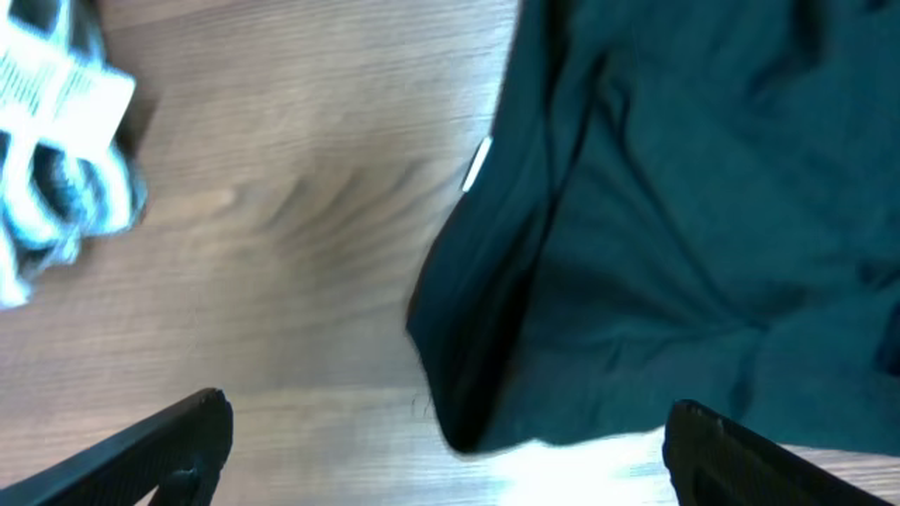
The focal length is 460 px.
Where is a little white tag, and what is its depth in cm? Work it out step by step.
Pixel: (63, 93)
Edge pixels: (32, 137), (69, 53)
Span in the image = sqrt((69 - 32)^2 + (137 - 53)^2) = 92 px
True span: about 3.8 cm
Depth = focal length * true span / span in the image = 460 * 3.8 / 92 = 19.0 cm
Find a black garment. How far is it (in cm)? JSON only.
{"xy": [661, 269], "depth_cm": 23.0}
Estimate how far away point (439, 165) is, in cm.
23.6
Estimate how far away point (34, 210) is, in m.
0.193
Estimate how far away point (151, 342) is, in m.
0.262
